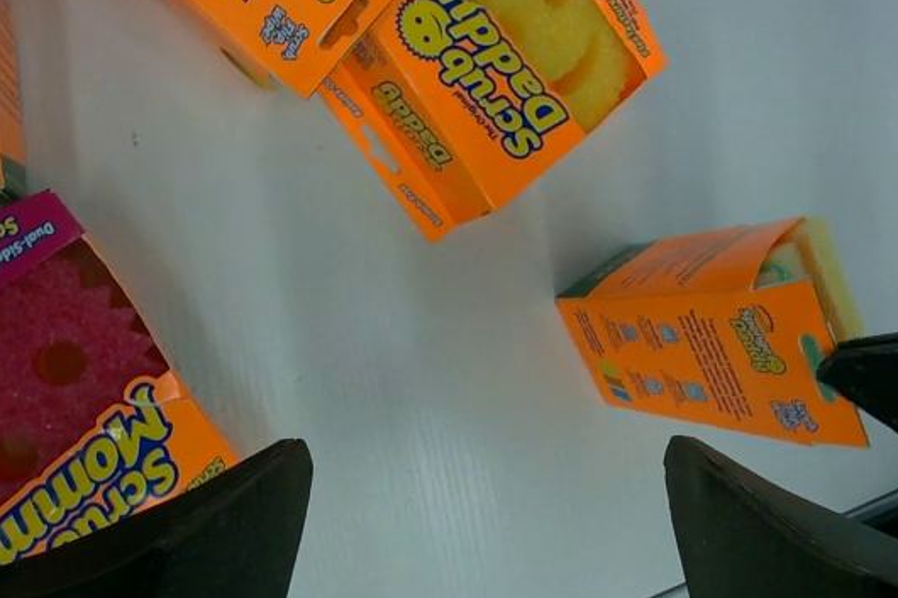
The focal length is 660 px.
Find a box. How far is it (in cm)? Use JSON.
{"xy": [700, 327], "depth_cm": 26.9}
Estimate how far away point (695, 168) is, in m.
0.402
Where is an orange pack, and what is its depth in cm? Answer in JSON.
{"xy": [497, 63], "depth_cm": 29.2}
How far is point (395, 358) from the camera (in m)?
0.316
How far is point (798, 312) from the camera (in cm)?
22.6
